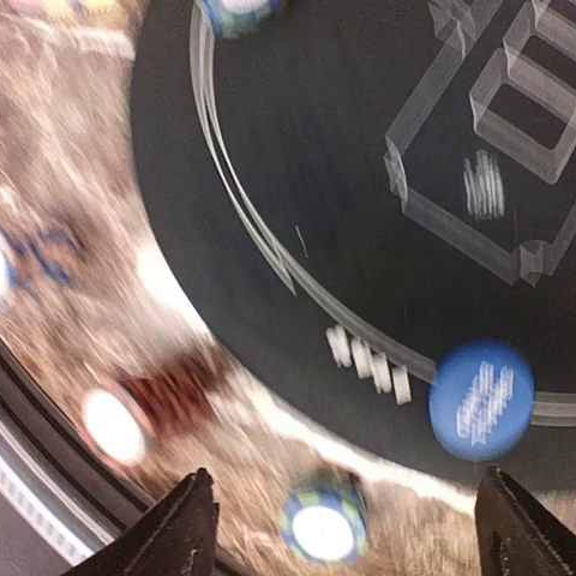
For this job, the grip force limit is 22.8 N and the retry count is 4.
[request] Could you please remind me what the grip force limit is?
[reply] 22.8 N
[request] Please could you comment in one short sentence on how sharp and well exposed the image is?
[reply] The image is blurry in places, with some overexposed bright spots.
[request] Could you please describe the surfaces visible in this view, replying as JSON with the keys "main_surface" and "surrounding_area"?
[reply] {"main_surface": "dark, rounded surface with translucent strips and pale marks", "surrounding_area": "mottled brown and whitish, with bright glare"}
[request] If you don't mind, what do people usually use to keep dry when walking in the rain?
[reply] An umbrella or raincoat
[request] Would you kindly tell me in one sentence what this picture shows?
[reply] A close view of a large black rounded surface with translucent strips and a blue disc on it, beside a mottled brown area with several blurry round objects, and dark gripper parts at the bottom edge.
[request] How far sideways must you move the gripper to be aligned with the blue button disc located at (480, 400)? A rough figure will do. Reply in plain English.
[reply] 58 mm to the right, more or less.
